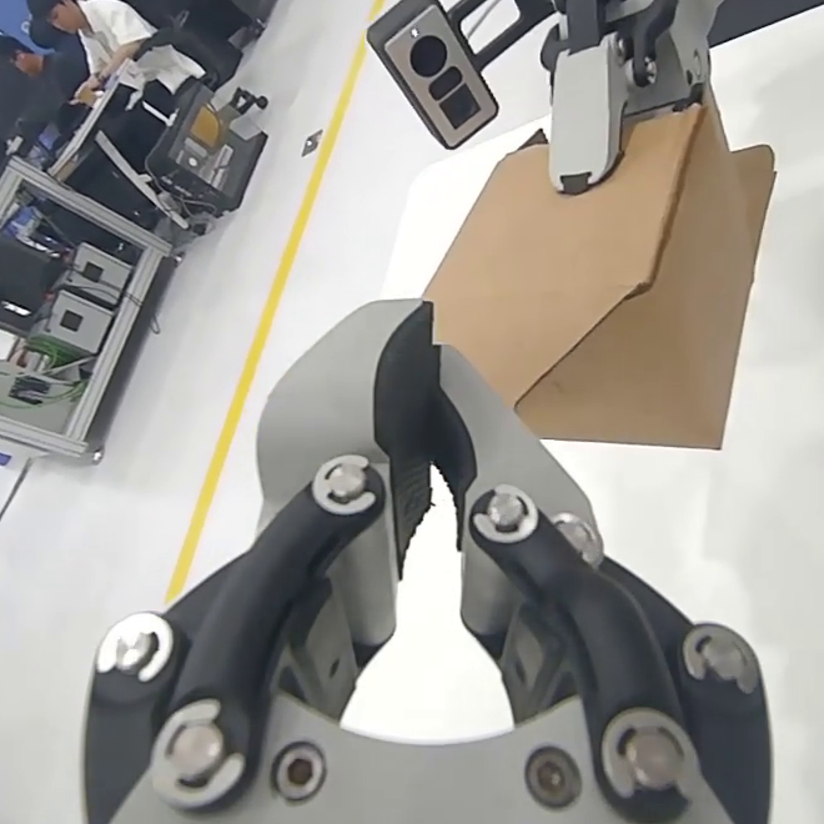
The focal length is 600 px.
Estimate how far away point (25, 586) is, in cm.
290.6
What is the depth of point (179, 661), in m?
0.071
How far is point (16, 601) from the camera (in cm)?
290.2
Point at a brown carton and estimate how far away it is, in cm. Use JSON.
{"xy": [602, 306], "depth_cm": 15.7}
